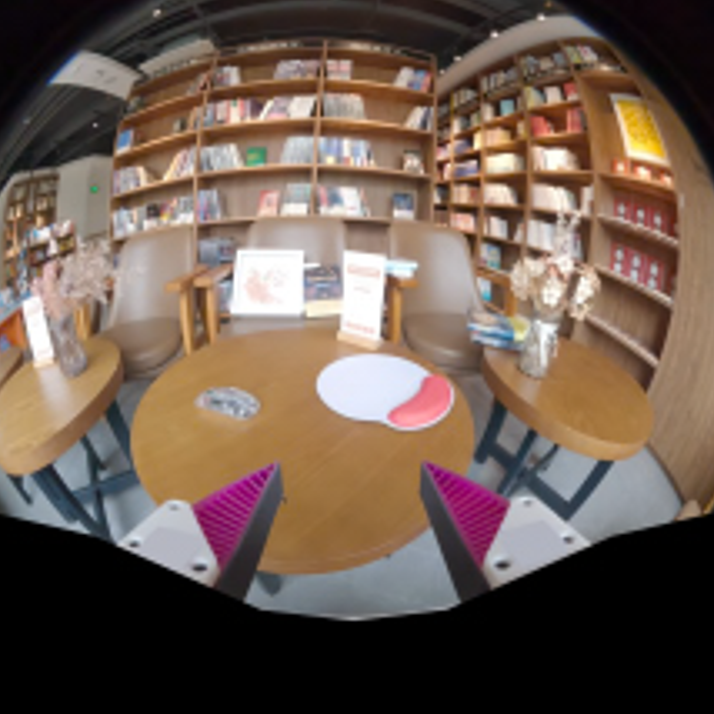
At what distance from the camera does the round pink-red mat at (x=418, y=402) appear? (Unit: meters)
About 0.485 meters.
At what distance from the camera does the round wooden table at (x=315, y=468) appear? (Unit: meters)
About 0.360 meters.
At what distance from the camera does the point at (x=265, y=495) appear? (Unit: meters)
About 0.116 meters.
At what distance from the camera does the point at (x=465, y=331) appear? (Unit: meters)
About 1.128 meters.
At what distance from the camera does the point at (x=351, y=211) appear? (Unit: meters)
About 1.948 meters.
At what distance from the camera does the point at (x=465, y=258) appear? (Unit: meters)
About 1.351 meters.
